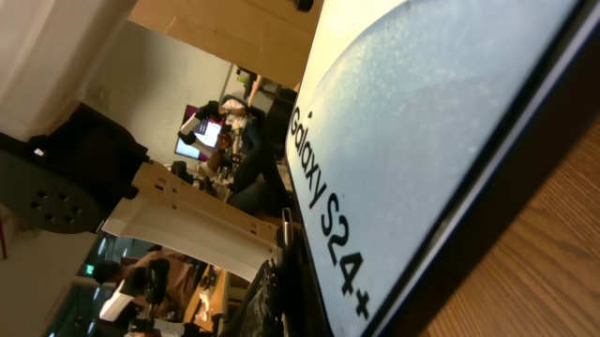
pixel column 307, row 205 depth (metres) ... 0.08
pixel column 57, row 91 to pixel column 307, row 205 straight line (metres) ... 0.21
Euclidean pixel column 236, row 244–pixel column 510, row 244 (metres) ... 0.27
